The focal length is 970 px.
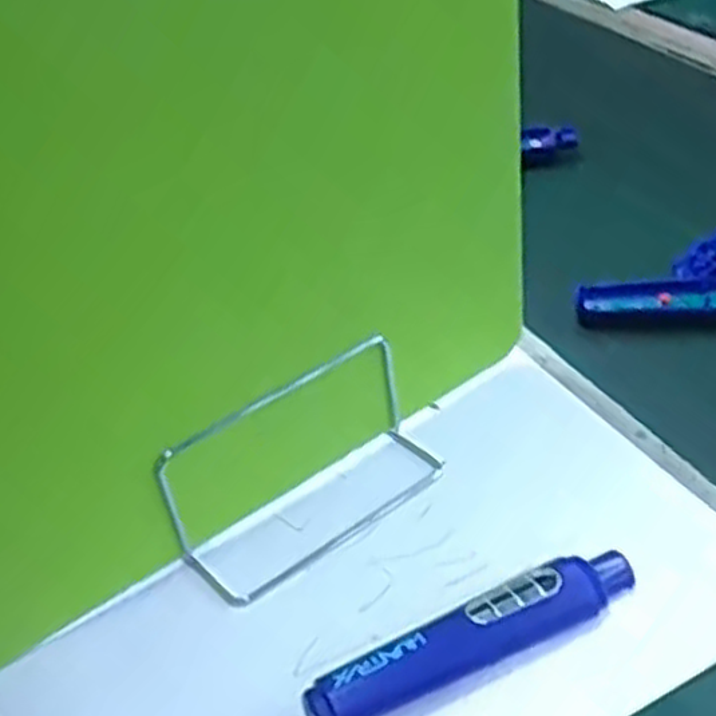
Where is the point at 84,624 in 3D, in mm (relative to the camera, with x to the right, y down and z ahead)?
(-139, 136, 497)

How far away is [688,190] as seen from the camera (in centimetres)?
111.6

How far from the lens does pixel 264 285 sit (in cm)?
62.6

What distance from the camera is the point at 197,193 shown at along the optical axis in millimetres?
535

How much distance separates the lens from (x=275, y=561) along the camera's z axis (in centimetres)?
52.2

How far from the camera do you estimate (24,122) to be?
404 millimetres

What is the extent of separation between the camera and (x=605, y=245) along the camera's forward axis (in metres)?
1.151

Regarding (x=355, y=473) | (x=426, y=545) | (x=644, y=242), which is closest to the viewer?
(x=426, y=545)

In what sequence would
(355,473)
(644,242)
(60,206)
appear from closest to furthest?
(60,206), (355,473), (644,242)

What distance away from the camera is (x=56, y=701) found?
45.7 centimetres

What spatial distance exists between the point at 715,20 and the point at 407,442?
0.775m

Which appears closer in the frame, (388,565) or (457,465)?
(388,565)

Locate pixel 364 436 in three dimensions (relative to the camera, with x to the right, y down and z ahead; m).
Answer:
(0.004, 0.048, 0.579)

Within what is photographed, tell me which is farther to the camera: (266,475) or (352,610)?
(266,475)

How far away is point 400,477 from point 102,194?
0.220m

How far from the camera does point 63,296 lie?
21.37 inches

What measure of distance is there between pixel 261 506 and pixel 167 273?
14.5 cm

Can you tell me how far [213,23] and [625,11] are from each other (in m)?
0.847

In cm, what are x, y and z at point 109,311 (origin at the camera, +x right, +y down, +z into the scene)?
(-14.1, -2.5, 57.9)

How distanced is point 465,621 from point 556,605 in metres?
0.046

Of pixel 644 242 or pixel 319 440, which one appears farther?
pixel 644 242

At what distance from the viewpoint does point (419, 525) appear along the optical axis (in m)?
0.533

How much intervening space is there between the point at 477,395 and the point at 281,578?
18.0 centimetres
